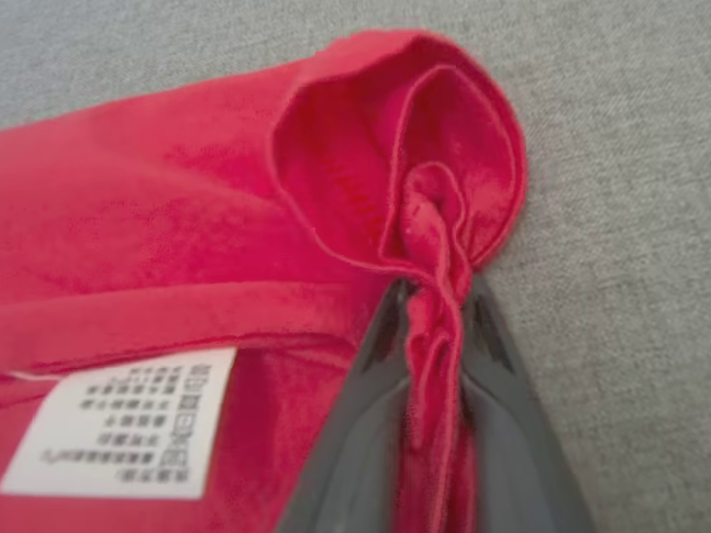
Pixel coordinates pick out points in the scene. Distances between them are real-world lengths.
**Question:** Length of the straight line joining the spot at (643,480) and the spot at (675,71)?
**Answer:** ~8 cm

**Question:** Quick check: how far is the spot at (686,84) from the spot at (591,62)?
**Answer:** About 2 cm, straight-line.

**Question:** depth of the spot at (593,418)
**Answer:** About 8 cm from the camera.

**Question:** Depth order question: does the spot at (585,302) come after the spot at (178,166) going away from the camera?
**Answer:** No

**Question:** I'm wondering how far the spot at (593,418) is from the spot at (585,302).
**Answer:** It comes to 2 cm.

